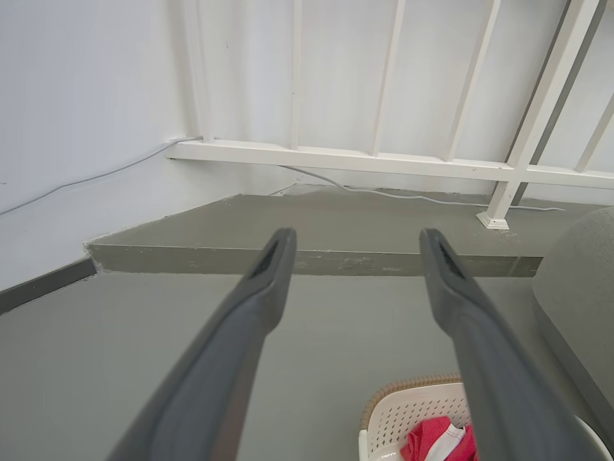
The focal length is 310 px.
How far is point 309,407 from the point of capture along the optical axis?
20.02 inches

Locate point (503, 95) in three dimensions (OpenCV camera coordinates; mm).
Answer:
(590, -409, 859)

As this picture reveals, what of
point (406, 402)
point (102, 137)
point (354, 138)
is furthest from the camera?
point (354, 138)

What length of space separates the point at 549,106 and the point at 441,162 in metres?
0.273

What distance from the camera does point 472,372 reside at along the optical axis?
2.57 inches

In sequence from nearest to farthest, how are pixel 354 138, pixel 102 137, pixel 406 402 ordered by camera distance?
pixel 406 402 < pixel 102 137 < pixel 354 138

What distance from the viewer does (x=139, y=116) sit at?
2.081ft

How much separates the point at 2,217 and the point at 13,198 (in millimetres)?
37

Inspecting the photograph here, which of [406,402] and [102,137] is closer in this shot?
[406,402]

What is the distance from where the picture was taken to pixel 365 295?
0.704 meters

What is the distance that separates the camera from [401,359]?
575 mm

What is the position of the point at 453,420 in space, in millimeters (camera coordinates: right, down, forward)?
(218, 284, 445)

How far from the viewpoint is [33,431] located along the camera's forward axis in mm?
472

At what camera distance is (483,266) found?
0.738 metres

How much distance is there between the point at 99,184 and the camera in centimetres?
64.8

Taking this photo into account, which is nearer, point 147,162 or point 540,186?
point 147,162

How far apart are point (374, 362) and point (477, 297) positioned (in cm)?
55.4

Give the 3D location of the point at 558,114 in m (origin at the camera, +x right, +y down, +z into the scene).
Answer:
(0.740, -0.344, 0.819)

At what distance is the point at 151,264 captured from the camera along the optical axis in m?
0.727

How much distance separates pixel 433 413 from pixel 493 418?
0.472 meters

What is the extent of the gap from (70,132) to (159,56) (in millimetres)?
208

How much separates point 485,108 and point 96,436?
3.768ft

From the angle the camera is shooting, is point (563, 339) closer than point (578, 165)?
Yes
